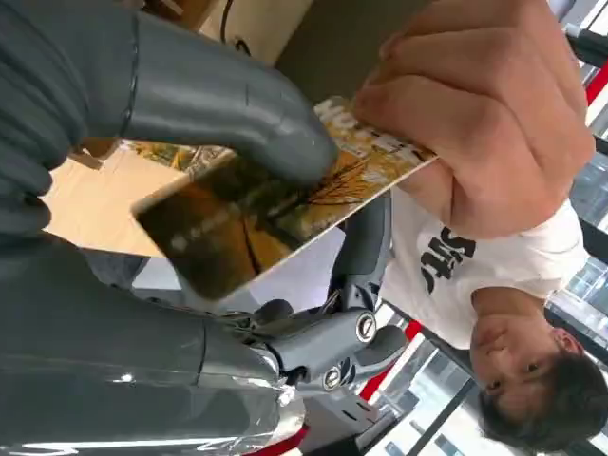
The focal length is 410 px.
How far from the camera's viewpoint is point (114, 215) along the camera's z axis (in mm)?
437

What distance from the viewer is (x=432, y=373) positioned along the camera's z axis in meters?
3.564

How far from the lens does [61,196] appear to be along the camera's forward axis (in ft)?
1.264

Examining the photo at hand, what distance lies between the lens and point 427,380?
3.585 m

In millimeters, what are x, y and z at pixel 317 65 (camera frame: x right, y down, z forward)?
(13, -146, 368)

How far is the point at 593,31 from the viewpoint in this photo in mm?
2850

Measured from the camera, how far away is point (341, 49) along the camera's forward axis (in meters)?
0.344

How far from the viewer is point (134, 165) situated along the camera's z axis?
42.1 centimetres

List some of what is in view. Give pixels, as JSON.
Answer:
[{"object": "yellow-and-brown picture card", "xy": [264, 214]}]

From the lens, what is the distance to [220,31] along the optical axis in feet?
1.308

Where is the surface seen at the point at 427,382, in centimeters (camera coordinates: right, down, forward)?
(110.3, 138.1, 358.3)
